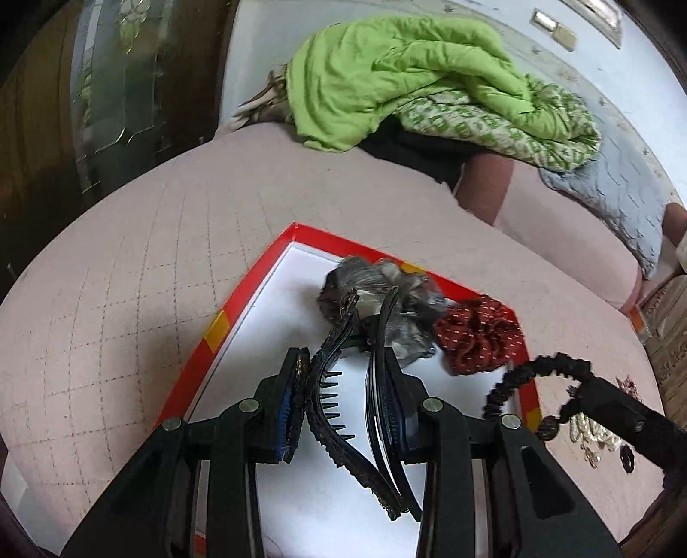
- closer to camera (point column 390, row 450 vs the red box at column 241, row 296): point column 390, row 450
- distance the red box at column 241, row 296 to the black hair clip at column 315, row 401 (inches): 4.4
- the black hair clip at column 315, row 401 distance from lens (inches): 3.8
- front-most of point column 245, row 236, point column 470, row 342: point column 470, row 342
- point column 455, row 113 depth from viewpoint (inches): 18.1
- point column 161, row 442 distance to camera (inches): 2.1
